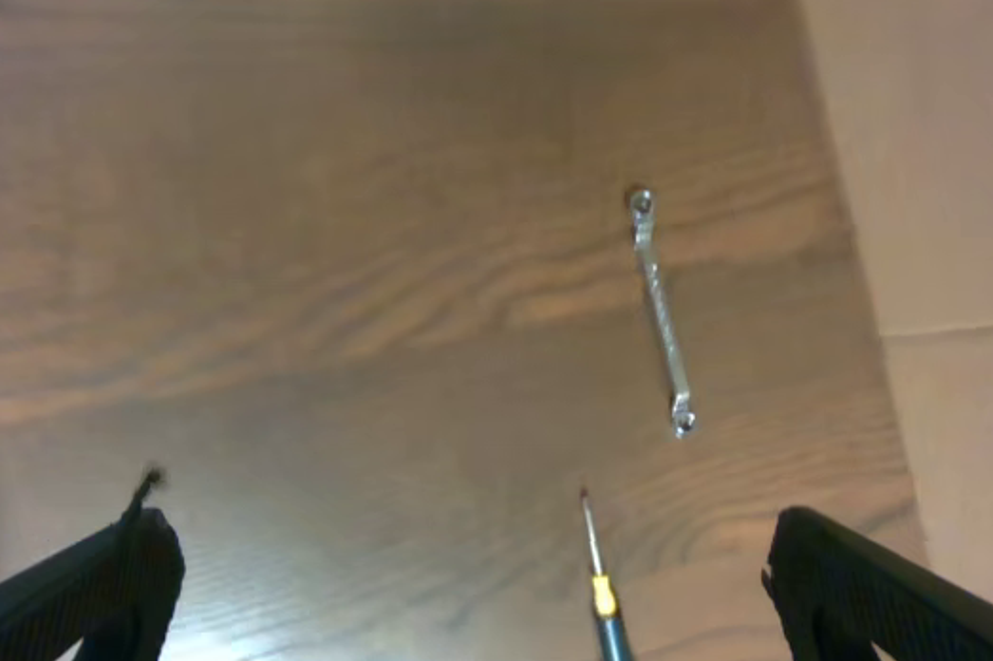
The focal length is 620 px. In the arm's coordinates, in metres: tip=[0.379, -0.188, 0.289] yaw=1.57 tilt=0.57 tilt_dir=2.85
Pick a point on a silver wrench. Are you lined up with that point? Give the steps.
Silver wrench: at (640, 204)
Where the gripper would land: (385, 444)
Gap right in the picture ≈ 0.169 m
Gap up in the picture ≈ 0.162 m
Picture right, in the arm's axes = (cos(yaw), sin(yaw)) = (cos(1.57), sin(1.57)) = (0.001, 1.000)
Picture up, in the arm's axes = (-sin(yaw), cos(yaw)) = (-1.000, 0.001)
Move = gap right · picture right + gap up · picture up = 0.169 · (0.001, 1.000) + 0.162 · (-1.000, 0.001) = (-0.162, 0.169) m
New position = tip + move = (0.379, -0.188) + (-0.162, 0.169) = (0.217, -0.019) m
Length of the move = √((-0.162)² + 0.169²) = 0.234 m
Lined up (within 0.02 m)? 0.234 ≥ 0.02, so no
